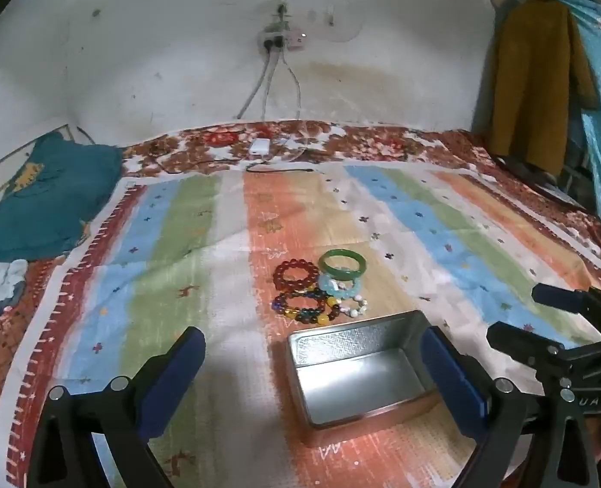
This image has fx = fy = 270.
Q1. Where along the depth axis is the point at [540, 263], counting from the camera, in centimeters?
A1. roughly 42.9 centimeters

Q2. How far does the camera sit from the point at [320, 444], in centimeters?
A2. roughly 17.9 centimeters

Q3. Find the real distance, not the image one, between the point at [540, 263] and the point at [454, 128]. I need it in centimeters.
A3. roughly 104.9 centimeters

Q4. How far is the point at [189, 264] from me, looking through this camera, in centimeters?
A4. roughly 38.9 centimeters

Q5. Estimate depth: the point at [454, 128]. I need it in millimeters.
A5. roughly 1177 millimeters

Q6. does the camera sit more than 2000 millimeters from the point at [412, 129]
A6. no

